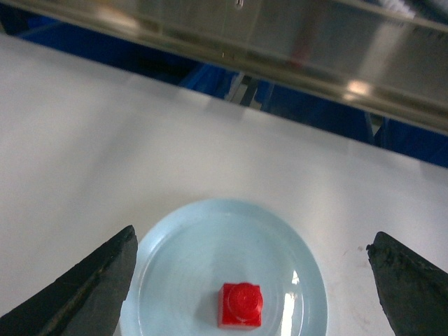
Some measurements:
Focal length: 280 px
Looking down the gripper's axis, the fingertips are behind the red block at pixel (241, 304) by 2.0in.
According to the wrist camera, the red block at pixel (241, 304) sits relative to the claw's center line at 4.4in down.
